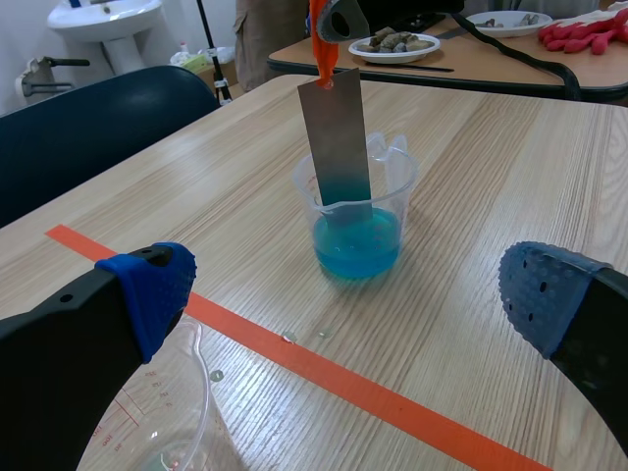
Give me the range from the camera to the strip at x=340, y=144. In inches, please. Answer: 10.5 in.
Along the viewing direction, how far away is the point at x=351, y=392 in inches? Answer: 9.8 in.
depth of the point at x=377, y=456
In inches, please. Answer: 8.6 in.
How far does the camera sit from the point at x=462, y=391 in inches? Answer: 9.5 in.
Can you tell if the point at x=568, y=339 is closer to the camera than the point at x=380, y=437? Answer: Yep.
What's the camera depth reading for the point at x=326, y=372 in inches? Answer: 10.3 in.
